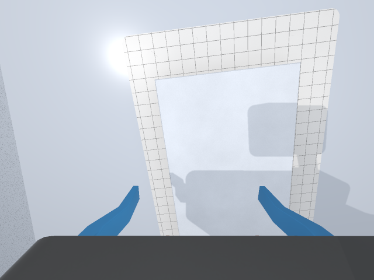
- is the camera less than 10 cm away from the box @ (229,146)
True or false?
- false
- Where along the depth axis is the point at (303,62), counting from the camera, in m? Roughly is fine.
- Roughly 0.17 m.
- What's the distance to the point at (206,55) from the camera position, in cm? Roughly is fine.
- 17 cm or so.
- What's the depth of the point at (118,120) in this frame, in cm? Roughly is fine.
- The depth is 19 cm.
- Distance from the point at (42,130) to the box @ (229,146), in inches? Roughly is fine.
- ~8 in
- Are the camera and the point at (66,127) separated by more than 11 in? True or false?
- false
